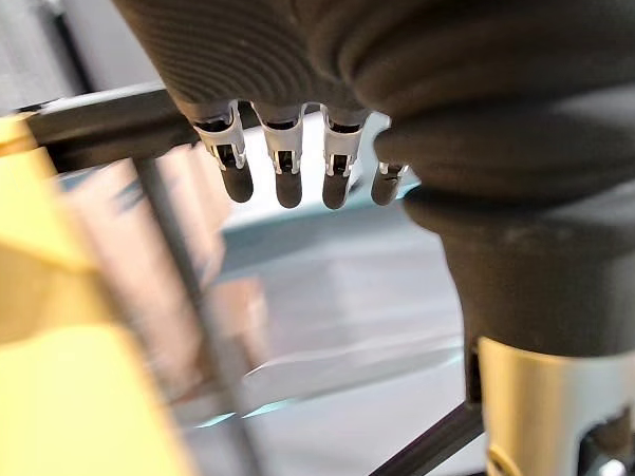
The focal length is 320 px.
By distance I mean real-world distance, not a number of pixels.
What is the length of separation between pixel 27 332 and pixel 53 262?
0.04 meters

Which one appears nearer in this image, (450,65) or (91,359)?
(450,65)

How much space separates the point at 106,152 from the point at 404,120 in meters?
0.21

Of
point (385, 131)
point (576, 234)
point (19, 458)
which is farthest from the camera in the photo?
point (19, 458)

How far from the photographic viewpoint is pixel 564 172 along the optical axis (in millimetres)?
48

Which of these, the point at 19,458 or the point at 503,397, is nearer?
the point at 503,397

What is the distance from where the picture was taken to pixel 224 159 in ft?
0.46

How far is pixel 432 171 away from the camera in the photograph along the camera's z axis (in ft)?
0.20

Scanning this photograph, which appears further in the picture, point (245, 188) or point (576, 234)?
point (245, 188)

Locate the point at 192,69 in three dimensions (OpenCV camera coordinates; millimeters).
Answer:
(-28, -38, 75)

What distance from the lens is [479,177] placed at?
0.179 ft

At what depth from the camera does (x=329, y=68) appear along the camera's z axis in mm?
66

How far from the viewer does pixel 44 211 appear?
0.17 meters

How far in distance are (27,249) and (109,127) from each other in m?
0.09

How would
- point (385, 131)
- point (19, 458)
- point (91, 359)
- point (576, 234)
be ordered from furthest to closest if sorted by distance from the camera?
point (91, 359) > point (19, 458) > point (385, 131) > point (576, 234)

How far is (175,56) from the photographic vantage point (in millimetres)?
72

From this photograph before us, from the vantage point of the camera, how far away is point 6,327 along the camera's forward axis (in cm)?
13.6

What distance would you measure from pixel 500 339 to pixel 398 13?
6.0 cm

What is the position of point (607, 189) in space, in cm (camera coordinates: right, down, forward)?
(4.4, -0.7, 4.8)

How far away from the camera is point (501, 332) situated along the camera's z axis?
0.202 ft

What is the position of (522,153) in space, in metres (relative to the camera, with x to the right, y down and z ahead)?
(0.031, -0.013, 0.048)

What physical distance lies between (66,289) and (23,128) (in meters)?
0.09

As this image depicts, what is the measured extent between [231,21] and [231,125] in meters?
0.06
